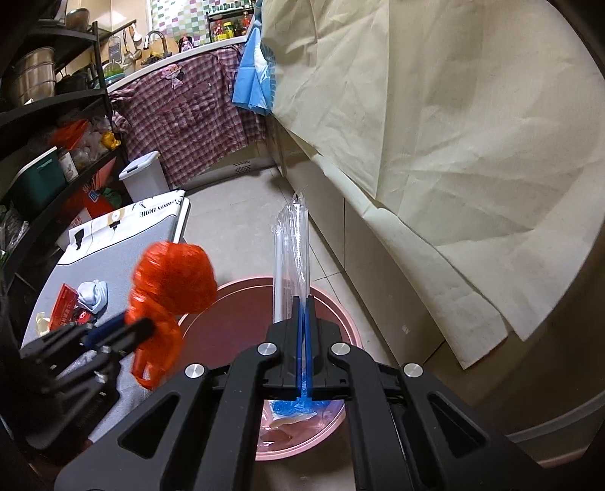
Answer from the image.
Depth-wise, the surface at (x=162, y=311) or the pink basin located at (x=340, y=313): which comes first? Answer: The surface at (x=162, y=311).
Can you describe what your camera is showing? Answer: My camera shows a cluttered kitchen-like room with a black gripper holding a clear and blue plastic item over a pink basin, a crumpled orange plastic bag held up by another black gripper on the left, black shelves full of household items, a checked cloth hanging below a counter and a large beige sheet draped on the right.
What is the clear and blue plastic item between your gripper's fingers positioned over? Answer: It is positioned over a round pink basin.
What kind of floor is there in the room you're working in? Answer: The floor is covered in light grey tiles.
